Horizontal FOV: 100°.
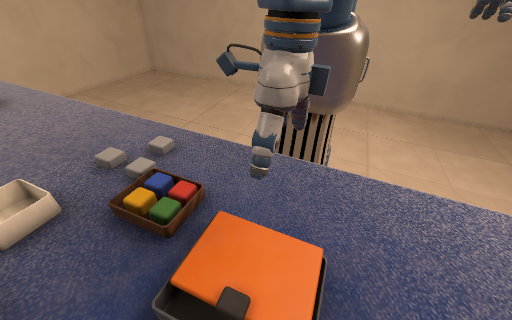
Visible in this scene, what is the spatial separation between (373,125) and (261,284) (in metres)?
2.611

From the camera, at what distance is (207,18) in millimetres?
3063

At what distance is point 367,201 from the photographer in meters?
0.483

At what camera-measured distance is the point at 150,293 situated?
0.317 m

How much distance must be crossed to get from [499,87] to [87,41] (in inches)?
191.33

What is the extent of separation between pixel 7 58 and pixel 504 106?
17.230 ft

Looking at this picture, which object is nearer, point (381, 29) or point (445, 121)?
point (381, 29)

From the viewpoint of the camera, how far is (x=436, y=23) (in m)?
2.209

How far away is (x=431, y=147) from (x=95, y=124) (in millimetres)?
2656

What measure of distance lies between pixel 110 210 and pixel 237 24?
3.183m

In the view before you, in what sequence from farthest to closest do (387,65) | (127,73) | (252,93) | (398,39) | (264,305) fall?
(127,73) > (252,93) > (387,65) > (398,39) > (264,305)

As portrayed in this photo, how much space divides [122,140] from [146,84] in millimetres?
3082

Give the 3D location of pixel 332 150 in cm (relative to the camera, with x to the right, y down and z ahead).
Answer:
(71.0, -8.8, 201.1)

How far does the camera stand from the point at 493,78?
226.7 centimetres

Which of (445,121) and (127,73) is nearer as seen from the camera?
(445,121)

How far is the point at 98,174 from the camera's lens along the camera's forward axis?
20.36 inches

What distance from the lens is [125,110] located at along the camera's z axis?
250.7 cm

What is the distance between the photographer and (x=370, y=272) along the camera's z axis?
1.165 ft

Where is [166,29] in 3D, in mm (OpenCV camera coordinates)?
(-1402, -2045, 3397)

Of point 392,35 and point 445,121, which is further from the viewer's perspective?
point 445,121

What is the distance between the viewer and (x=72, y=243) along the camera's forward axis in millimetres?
374

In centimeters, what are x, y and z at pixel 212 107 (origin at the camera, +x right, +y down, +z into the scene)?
(-53.7, -64.8, 267.5)

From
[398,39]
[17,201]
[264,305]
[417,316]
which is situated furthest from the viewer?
[398,39]
